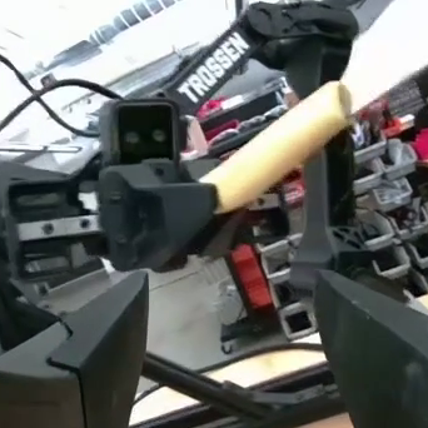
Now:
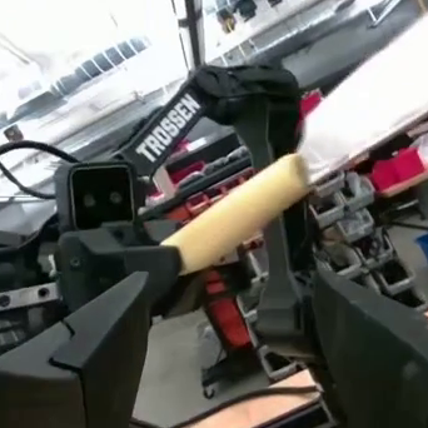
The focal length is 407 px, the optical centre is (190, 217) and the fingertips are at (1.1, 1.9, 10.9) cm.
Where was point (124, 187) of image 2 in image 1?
[167, 125]
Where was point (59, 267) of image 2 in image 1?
[100, 200]
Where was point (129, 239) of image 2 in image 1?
[169, 176]
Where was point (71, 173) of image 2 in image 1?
[116, 108]
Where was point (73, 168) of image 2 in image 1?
[117, 103]
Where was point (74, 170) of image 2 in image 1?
[118, 106]
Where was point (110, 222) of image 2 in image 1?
[151, 159]
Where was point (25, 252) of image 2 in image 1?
[68, 187]
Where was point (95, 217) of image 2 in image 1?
[137, 154]
